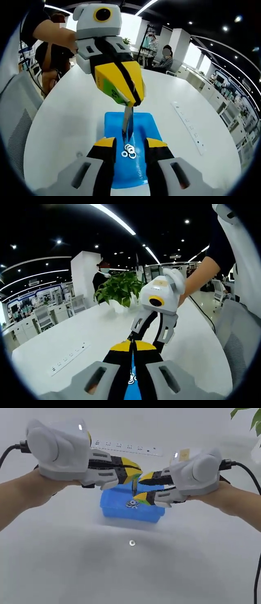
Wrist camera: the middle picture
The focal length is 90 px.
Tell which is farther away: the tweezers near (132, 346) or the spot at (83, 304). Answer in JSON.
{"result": "spot at (83, 304)"}

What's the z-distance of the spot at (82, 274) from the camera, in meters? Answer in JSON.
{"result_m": 2.721}

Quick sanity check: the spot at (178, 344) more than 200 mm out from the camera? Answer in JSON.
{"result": true}

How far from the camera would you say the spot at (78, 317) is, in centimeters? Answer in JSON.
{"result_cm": 73.2}

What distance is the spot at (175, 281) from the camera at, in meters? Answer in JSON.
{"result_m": 0.130}

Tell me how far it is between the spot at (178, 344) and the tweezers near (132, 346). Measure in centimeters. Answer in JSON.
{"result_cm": 26.2}

